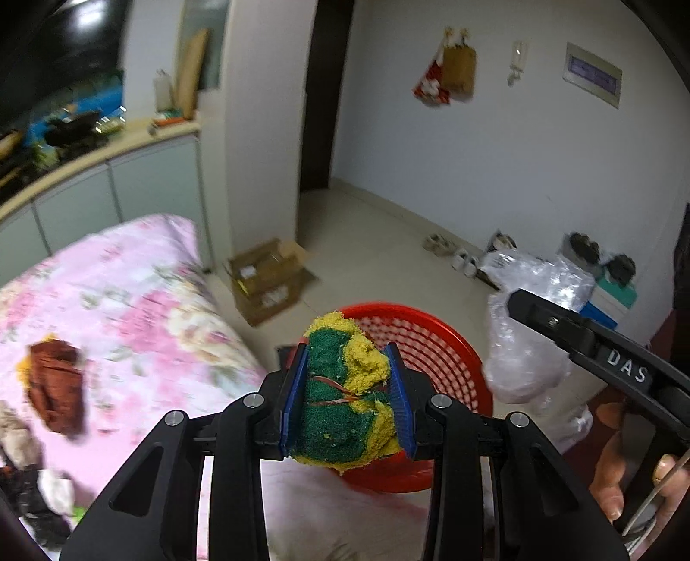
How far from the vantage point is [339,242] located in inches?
64.71

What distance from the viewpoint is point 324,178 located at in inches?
90.00

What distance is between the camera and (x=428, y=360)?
0.314 m

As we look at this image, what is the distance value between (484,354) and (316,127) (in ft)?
6.546

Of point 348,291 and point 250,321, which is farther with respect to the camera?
point 348,291

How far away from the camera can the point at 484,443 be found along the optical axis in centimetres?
6.1

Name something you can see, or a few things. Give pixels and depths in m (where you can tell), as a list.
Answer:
- red mesh basket [431,345]
- open cardboard box [268,276]: 0.988 m
- brown crumpled wrapper [56,384]
- pink floral bedcover [138,302]: 0.227 m

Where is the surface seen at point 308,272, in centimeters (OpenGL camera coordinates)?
(-19.0, 7.3, -137.9)

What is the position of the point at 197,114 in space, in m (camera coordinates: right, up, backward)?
(-0.570, 0.670, -0.753)

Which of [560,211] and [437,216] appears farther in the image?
[437,216]

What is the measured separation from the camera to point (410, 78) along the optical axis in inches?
55.10

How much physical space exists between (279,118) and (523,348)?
0.962 m

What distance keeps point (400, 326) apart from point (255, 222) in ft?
2.776

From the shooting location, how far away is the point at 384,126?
1746 mm

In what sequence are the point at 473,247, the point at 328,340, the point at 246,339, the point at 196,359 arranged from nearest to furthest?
1. the point at 328,340
2. the point at 196,359
3. the point at 246,339
4. the point at 473,247

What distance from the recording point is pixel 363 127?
73.79 inches

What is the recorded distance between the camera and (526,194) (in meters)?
1.298

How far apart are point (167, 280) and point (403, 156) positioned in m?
1.915
